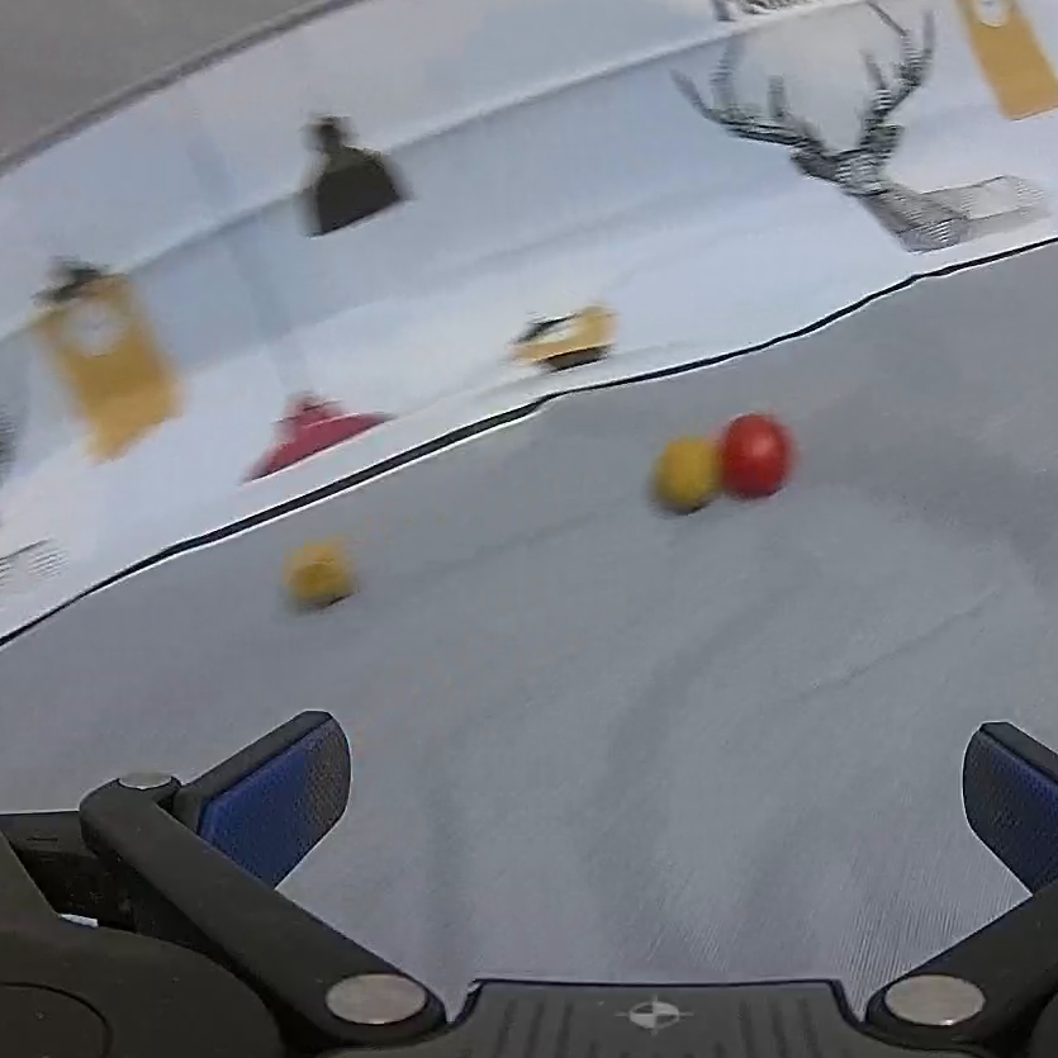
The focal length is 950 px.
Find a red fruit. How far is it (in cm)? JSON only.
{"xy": [755, 450], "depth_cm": 37.1}
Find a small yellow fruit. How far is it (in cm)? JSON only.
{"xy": [684, 473], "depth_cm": 37.5}
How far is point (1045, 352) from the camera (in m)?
0.415
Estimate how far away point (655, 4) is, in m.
0.497
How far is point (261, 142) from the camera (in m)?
0.457
